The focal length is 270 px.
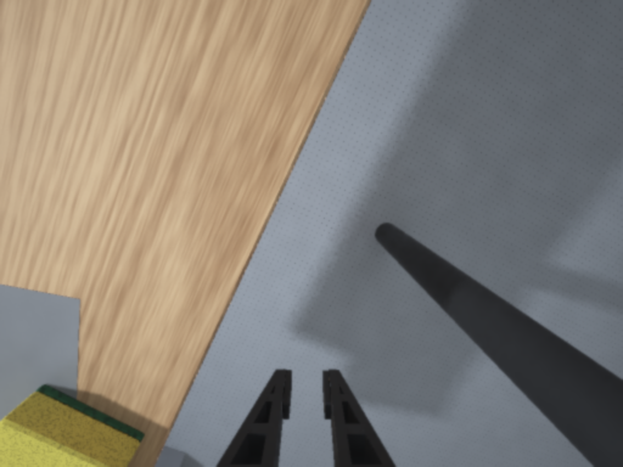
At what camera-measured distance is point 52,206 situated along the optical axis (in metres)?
0.178

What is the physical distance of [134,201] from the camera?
0.588 feet

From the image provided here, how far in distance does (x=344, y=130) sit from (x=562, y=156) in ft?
2.699

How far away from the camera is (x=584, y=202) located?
105.2cm

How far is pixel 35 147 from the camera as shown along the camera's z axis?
0.554 ft

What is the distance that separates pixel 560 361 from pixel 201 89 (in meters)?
0.465

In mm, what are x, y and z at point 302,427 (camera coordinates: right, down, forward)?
(-44, 929, 1289)

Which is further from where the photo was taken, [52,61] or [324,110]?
[324,110]

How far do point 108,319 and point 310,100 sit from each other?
0.698 ft

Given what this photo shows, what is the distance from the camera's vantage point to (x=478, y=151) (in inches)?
38.93

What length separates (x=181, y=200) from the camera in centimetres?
18.0

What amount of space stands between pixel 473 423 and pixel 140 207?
174.1 centimetres

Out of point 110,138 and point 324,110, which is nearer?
point 110,138

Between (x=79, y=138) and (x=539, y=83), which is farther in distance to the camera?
(x=539, y=83)

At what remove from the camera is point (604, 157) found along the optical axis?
3.314ft

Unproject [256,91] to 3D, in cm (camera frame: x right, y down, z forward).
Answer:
(-3.4, -8.7, 16.5)

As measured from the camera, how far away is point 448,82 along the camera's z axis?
926 millimetres

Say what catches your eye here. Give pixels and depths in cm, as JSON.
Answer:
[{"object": "sponge", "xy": [63, 434], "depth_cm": 19.5}]
